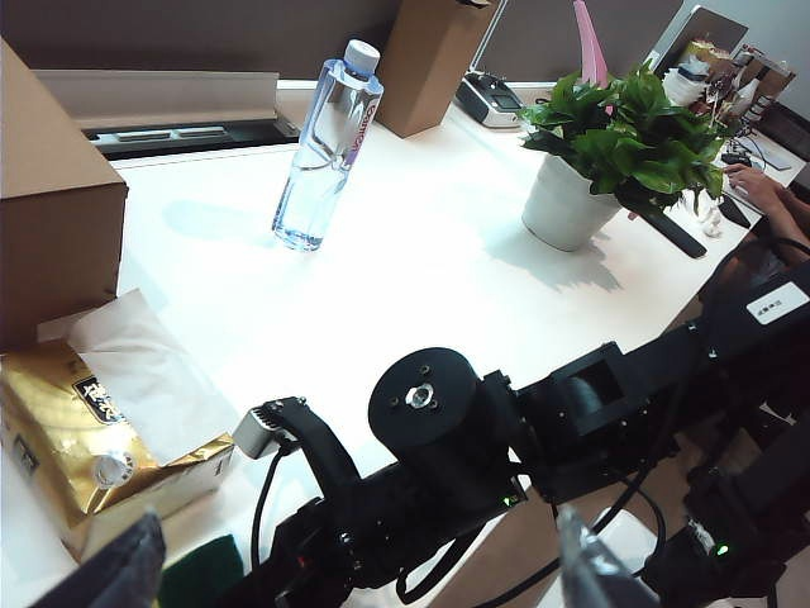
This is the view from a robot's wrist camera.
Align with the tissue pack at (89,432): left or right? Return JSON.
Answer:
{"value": "left"}
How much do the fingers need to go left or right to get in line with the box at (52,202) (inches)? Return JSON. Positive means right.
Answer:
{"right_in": -7.9}
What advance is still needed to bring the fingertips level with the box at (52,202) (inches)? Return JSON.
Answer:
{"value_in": 9.9}
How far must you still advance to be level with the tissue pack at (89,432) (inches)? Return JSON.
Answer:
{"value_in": 8.0}
